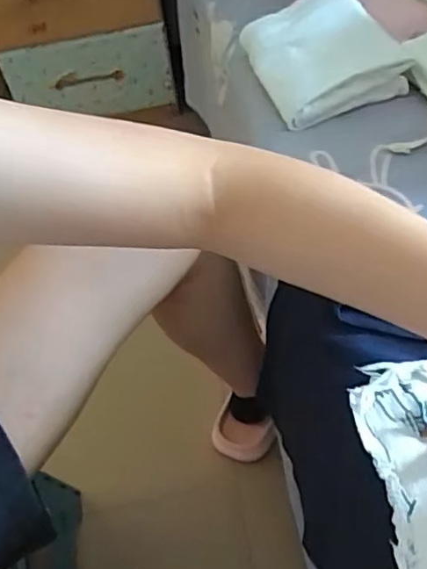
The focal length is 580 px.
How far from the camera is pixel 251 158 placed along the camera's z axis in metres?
0.310

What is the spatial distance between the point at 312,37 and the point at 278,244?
35.0cm

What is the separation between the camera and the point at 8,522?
463 millimetres

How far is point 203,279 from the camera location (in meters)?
0.546

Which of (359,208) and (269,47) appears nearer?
(359,208)

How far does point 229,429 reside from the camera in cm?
80.0

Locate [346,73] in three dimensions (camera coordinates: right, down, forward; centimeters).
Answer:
(11.7, -18.4, 52.7)

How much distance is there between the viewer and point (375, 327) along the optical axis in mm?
388

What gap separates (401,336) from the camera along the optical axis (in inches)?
15.08

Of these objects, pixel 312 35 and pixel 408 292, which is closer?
pixel 408 292

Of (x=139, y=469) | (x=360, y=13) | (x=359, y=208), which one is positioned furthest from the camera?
(x=139, y=469)

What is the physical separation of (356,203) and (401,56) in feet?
1.007

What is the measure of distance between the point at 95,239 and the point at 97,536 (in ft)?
1.959

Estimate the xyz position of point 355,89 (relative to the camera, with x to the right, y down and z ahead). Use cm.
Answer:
(12.6, -17.2, 53.1)

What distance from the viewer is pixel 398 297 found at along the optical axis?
29.2cm

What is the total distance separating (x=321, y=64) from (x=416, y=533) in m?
0.425

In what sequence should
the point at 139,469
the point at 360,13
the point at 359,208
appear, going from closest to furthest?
the point at 359,208 → the point at 360,13 → the point at 139,469

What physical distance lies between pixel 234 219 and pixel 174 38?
3.144ft

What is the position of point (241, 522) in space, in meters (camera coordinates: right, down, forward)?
(0.037, 0.319, 0.753)

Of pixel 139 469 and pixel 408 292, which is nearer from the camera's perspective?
pixel 408 292

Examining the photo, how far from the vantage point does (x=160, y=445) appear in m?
0.819

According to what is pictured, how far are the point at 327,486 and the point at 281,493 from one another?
0.257m

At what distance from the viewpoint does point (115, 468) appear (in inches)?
31.97
